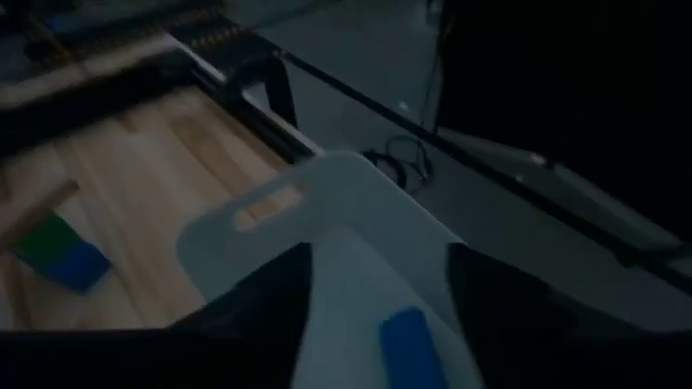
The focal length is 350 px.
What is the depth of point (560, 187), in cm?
148.5
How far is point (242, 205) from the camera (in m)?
0.23
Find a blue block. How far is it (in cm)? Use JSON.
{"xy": [409, 345], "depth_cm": 21.5}
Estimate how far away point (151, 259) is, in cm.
28.9
